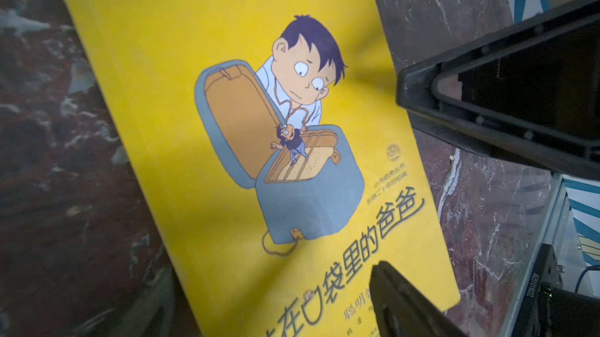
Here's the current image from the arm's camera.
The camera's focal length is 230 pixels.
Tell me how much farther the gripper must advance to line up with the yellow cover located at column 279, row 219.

2.5 cm

